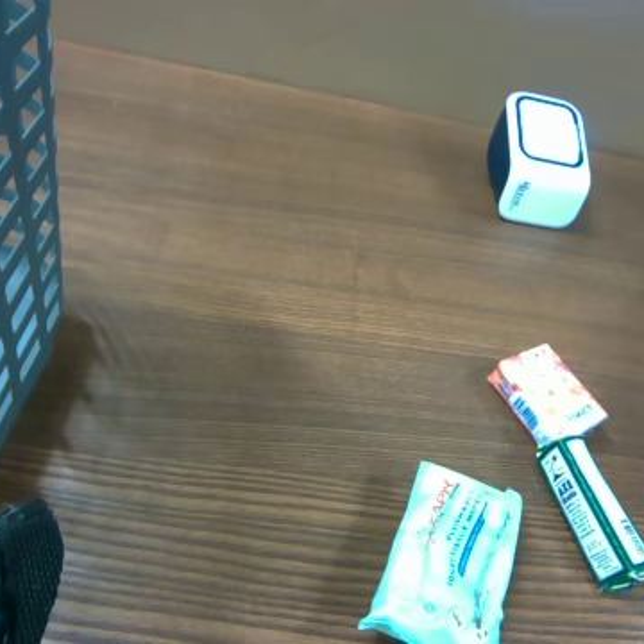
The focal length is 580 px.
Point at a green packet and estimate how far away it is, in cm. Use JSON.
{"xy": [607, 537], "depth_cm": 36.2}
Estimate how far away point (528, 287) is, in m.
0.55
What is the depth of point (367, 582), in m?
0.34
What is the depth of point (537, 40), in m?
0.66
